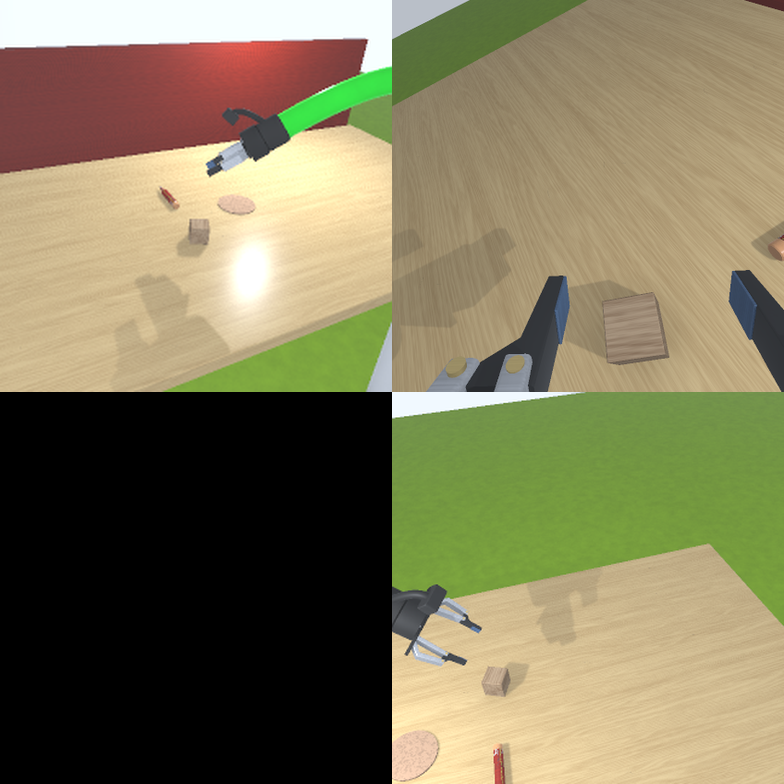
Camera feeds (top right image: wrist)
the cube ahead of fingertips along the gripper's axis: 7.5 centimetres
Fingers up or down in cam image for the cube: down
